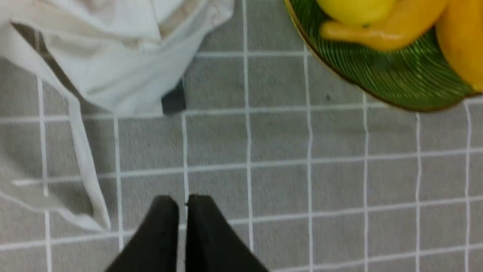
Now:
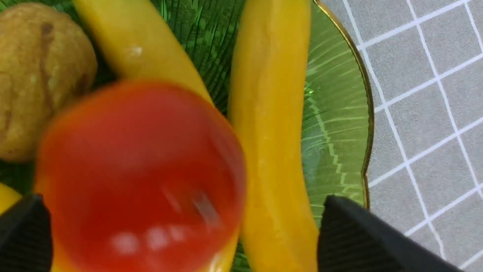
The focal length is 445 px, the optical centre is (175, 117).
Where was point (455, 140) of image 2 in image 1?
out of view
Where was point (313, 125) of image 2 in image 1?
out of view
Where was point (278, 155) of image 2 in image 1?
out of view
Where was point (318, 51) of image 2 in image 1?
out of view
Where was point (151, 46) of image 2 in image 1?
out of view
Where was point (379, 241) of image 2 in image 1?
on the gripper
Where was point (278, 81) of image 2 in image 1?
out of view
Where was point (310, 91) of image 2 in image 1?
out of view
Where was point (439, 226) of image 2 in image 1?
out of view
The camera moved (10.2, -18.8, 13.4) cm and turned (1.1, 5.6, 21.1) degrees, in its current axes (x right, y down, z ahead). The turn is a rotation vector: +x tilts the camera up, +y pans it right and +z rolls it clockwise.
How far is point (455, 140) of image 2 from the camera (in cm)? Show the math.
Same point in image 1: out of view, so can't triangulate
Estimated depth ≈ 29.9 cm
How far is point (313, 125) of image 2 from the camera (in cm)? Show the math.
Same point in image 1: out of view, so can't triangulate
Estimated depth ≈ 23.9 cm
